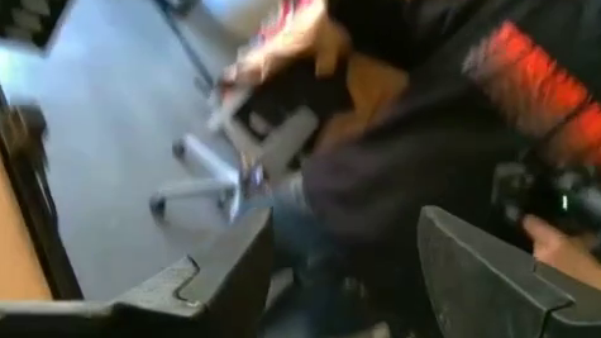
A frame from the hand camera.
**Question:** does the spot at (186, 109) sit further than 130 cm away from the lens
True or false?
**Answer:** True

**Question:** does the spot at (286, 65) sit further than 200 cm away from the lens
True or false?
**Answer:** False

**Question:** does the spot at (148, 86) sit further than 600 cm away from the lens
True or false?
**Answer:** False

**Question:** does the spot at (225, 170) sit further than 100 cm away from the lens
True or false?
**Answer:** True

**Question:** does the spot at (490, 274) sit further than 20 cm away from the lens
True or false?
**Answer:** False

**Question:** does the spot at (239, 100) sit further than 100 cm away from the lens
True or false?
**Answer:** True

